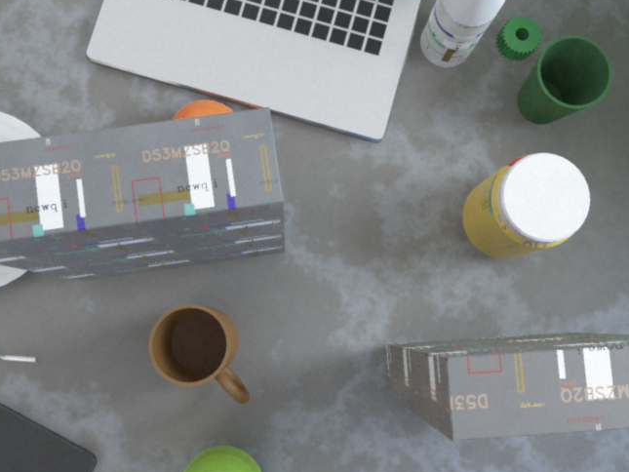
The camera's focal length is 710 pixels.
Taking the box at 113,197 as the reference, how far behind it is the mug at 197,348 in depth (centimeters)? Return JSON.

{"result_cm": 29.1}

How far would I have to move to get from the cup at 565,79 to the mug at 197,348 in a straight line (centimeters)? Return JSON.

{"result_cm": 46.5}

What is the distance between the camera and the surface at 530,178 (centimeters)? Return JSON.

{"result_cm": 61.3}

Depth to the cup at 565,79, please. Report lengths in centimeters. Return JSON.

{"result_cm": 73.6}

Is the surface at 275,190 further back in the scene than the surface at 495,327? Return JSON.

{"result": false}

Work out how far the surface at 494,445 is from the camera's viewpoint. Report lengths in centimeters. Return JSON.

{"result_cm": 71.3}

Along the viewing direction, how far away is the surface at 166,452 (centimeters)? Return JSON.

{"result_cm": 70.0}

Now find how far the box at 113,197 is from the surface at 275,190. Report lengths in centimeters. Return JSON.

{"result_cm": 9.5}

